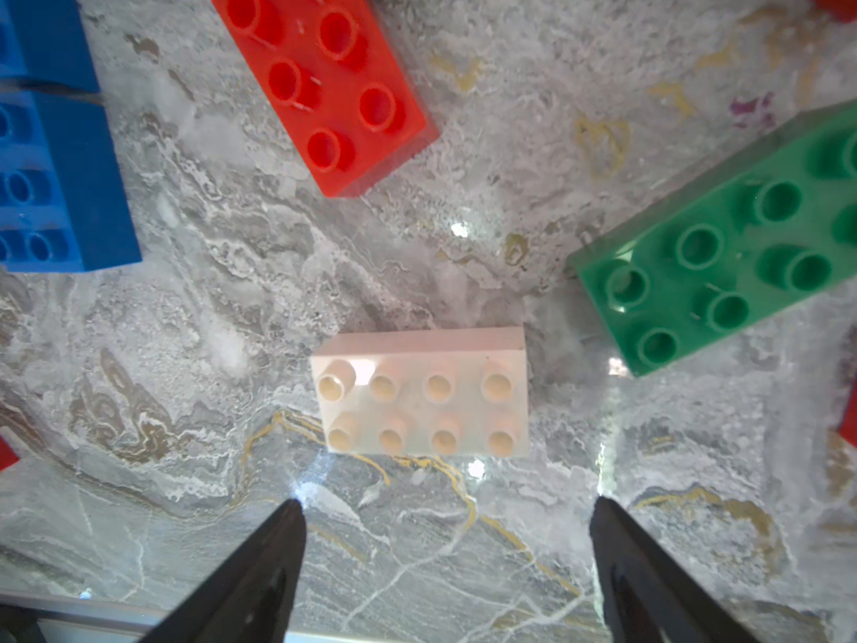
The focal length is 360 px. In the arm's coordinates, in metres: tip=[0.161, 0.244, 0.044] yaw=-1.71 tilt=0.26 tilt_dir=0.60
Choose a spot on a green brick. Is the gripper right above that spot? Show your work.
Green brick: at (752, 234)
Spot straight below the gripper: (464, 439)
Gap right in the image ≈ 0.065 m
Gap up in the image ≈ 0.070 m
Image right, in the arm's axes = (cos(yaw), sin(yaw)) = (cos(-1.71), sin(-1.71)) = (-0.139, -0.990)
Image up, in the arm's axes = (-sin(yaw), cos(yaw)) = (0.990, -0.139)
Move = gap right * image right + gap up * image up = 0.065 * (-0.139, -0.990) + 0.070 * (0.990, -0.139) = (0.060, -0.074) m
Goal = tip + move = (0.161, 0.244) + (0.060, -0.074) = (0.221, 0.170) m
Distance to move = sqrt(0.060^2 + (-0.074)^2) = 0.095 m
Lined up (within 0.02 m)? 0.095 >= 0.02, so no
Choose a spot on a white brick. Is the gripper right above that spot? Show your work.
White brick: at (422, 390)
Spot straight below the gripper: (464, 439)
Gap right in the image ≈ -0.010 m
Gap up in the image ≈ 0.027 m
Image right, in the arm's axes = (cos(yaw), sin(yaw)) = (cos(-1.71), sin(-1.71)) = (-0.139, -0.990)
Image up, in the arm's axes = (-sin(yaw), cos(yaw)) = (0.990, -0.139)
Move = gap right * image right + gap up * image up = -0.010 * (-0.139, -0.990) + 0.027 * (0.990, -0.139) = (0.028, 0.006) m
Goal = tip + move = (0.161, 0.244) + (0.028, 0.006) = (0.189, 0.250) m
Distance to move = sqrt(0.028^2 + 0.006^2) = 0.029 m
Lined up (within 0.02 m)? 0.029 >= 0.02, so no
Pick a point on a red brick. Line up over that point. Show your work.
Red brick: at (331, 82)
Spot straight below the gripper: (464, 439)
Gap right in the image ≈ -0.032 m
Gap up in the image ≈ 0.100 m
Image right, in the arm's axes = (cos(yaw), sin(yaw)) = (cos(-1.71), sin(-1.71)) = (-0.139, -0.990)
Image up, in the arm's axes = (-sin(yaw), cos(yaw)) = (0.990, -0.139)
Move = gap right * image right + gap up * image up = -0.032 * (-0.139, -0.990) + 0.100 * (0.990, -0.139) = (0.103, 0.018) m
Goal = tip + move = (0.161, 0.244) + (0.103, 0.018) = (0.264, 0.262) m
Distance to move = sqrt(0.103^2 + 0.018^2) = 0.105 m
Lined up before moving (within 0.02 m)? 0.105 >= 0.02, so no
